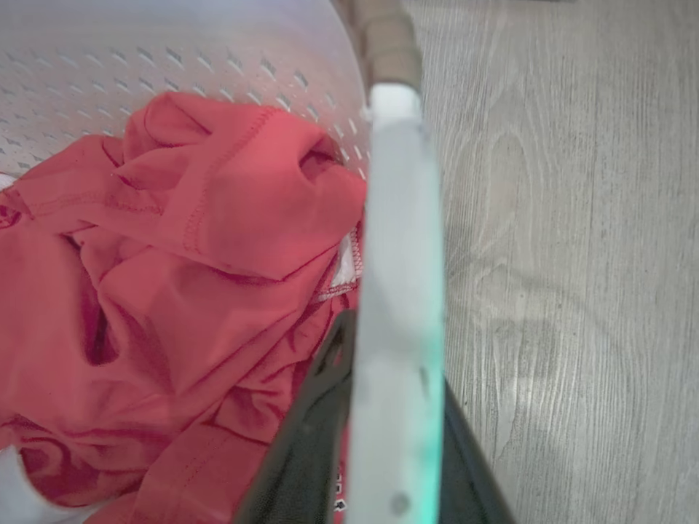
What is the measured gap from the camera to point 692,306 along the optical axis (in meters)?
0.264

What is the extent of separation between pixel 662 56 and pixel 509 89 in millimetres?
136

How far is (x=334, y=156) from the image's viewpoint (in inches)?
5.70

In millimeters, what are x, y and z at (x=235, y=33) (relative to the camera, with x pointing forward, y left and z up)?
(121, 38, 77)

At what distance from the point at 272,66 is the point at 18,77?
0.113m

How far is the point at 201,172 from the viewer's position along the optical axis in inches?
4.84

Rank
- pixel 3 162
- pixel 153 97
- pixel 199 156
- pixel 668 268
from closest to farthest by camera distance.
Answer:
pixel 199 156 < pixel 153 97 < pixel 3 162 < pixel 668 268

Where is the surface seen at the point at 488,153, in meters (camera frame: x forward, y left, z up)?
(0.297, -0.117, 0.091)

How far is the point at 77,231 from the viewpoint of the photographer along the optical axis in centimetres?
16.0

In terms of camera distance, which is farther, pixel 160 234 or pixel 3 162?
pixel 3 162

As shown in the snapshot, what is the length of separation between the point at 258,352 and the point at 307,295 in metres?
0.032

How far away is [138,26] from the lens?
0.127m

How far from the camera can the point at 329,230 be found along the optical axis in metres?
0.136

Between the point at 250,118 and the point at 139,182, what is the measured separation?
0.195ft

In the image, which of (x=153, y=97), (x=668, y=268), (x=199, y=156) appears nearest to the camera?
(x=199, y=156)

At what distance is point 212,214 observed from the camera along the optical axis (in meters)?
0.122

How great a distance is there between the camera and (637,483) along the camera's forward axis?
0.260 meters

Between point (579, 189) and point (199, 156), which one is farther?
point (579, 189)

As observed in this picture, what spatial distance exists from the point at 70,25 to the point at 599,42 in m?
0.371

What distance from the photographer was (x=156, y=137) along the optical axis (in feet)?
0.474

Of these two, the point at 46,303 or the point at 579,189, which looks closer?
the point at 46,303

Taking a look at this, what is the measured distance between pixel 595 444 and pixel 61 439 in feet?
1.124

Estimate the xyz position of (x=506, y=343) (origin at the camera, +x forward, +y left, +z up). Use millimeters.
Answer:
(282, -125, -66)
